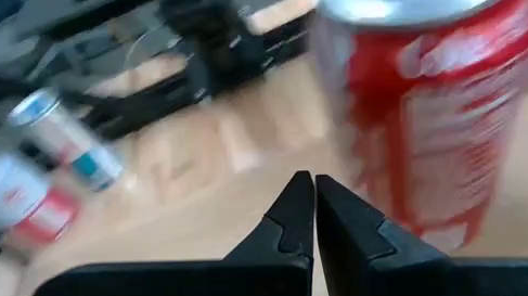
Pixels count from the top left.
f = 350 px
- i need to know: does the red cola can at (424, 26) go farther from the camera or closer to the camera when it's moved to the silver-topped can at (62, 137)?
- farther
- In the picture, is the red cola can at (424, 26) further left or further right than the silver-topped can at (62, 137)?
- right
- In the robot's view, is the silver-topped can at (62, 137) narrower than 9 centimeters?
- yes
